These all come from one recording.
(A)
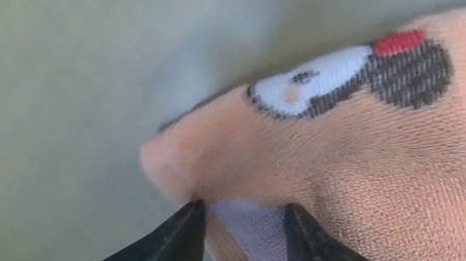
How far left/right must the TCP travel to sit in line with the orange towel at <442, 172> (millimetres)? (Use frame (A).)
right: 69

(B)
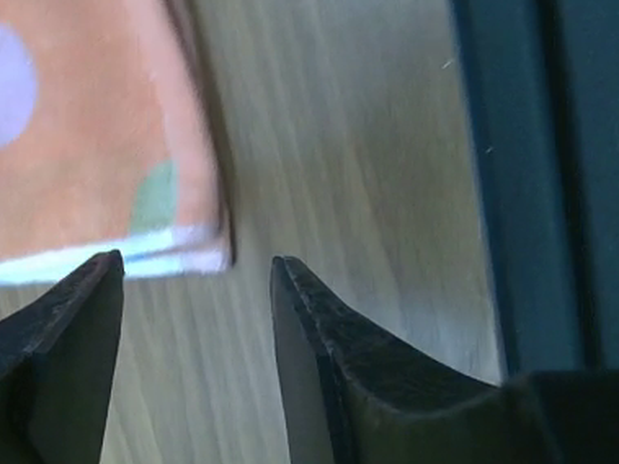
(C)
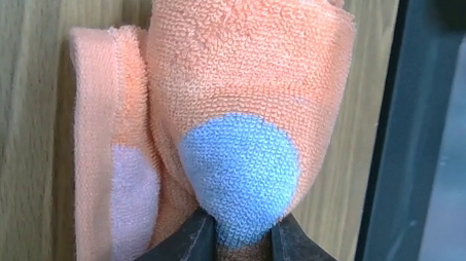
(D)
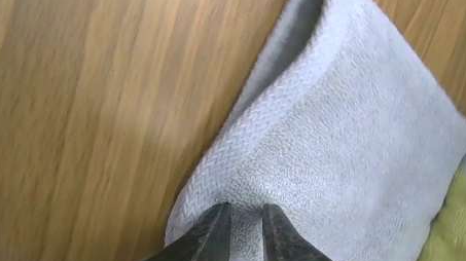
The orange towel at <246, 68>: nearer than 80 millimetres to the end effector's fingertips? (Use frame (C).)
yes

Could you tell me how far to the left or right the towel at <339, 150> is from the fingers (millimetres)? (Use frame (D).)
right: 41

